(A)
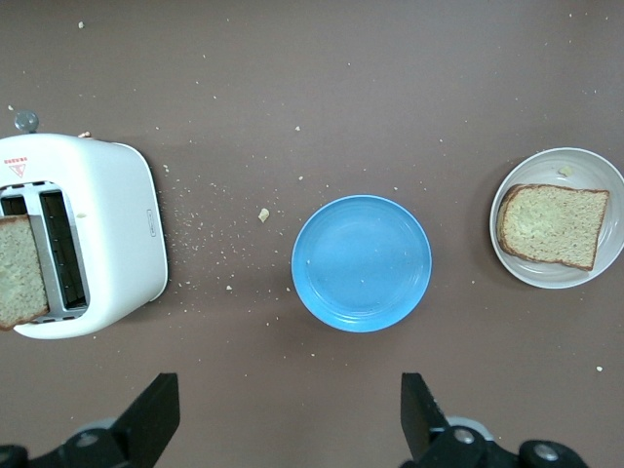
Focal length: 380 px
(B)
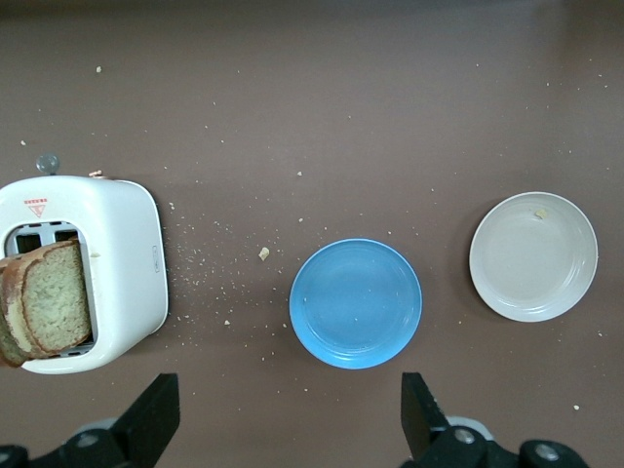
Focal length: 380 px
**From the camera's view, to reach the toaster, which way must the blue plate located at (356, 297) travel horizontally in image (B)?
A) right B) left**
B

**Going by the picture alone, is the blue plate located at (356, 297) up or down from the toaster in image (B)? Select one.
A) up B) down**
B

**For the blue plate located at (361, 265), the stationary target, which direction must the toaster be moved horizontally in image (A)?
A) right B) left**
A

